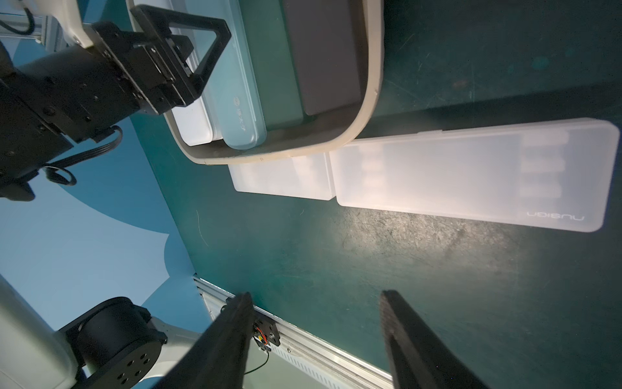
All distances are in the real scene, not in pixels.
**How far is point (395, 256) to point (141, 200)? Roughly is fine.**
28 inches.

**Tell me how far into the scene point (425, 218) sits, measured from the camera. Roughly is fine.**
9 inches.

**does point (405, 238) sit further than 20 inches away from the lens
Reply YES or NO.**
NO.

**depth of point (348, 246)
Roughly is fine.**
12 inches.

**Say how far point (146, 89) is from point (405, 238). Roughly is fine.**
11 inches.

